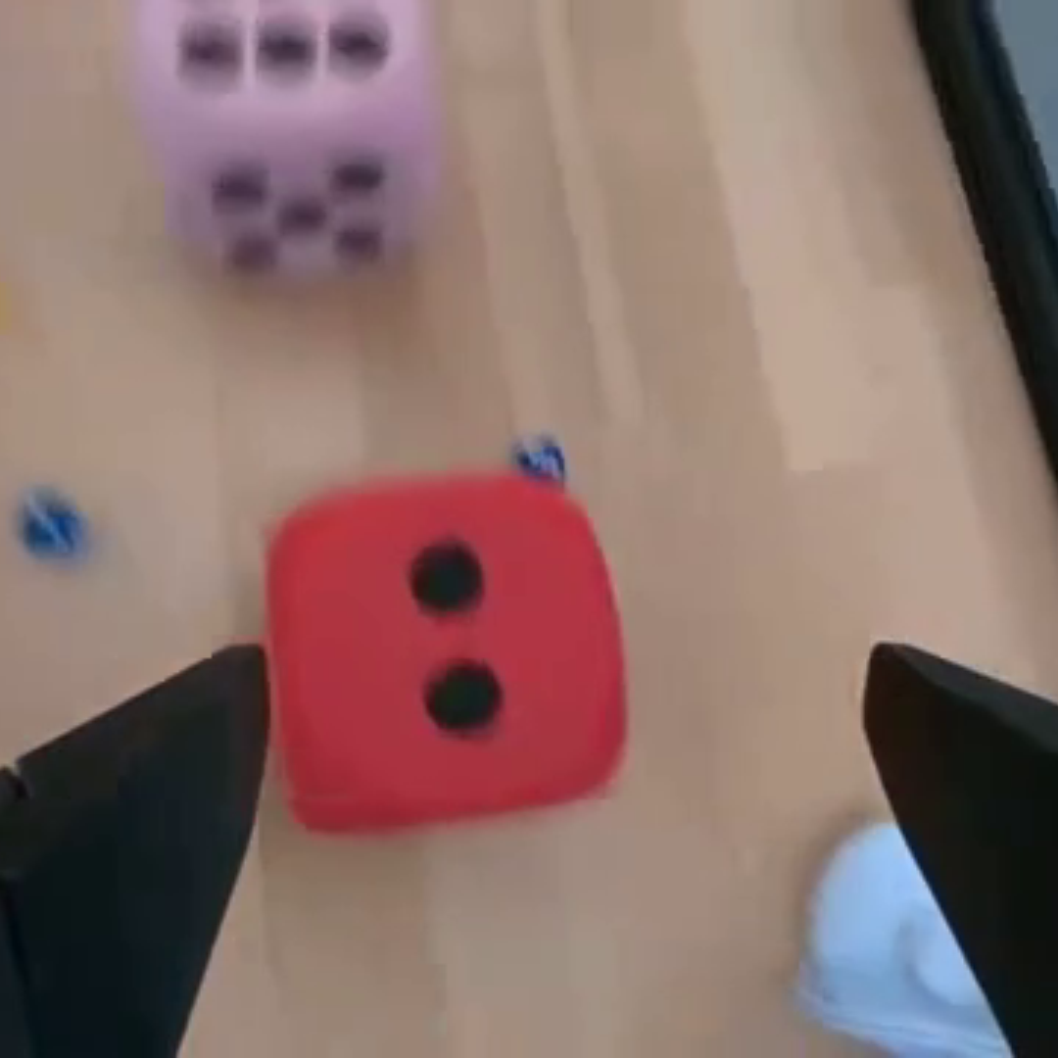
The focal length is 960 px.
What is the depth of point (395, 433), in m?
0.31
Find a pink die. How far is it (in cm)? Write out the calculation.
Location: (289, 83)
Edge pixels: (151, 138), (436, 138)
Size in pixels = 436 - 151 = 285 px
True size ~ 7.7 cm
Distance = focal length * true size / size in pixels = 960 * 7.7 / 285 = 25.9 cm
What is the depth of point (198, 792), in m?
0.09
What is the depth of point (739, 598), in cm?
31.3
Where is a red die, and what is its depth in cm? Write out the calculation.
Location: (439, 586)
Edge pixels: (419, 482), (467, 814)
Size in pixels = sqrt((467 - 419)**2 + (814 - 482)**2) = 335 px
True size ~ 7.6 cm
Distance = focal length * true size / size in pixels = 960 * 7.6 / 335 = 21.8 cm
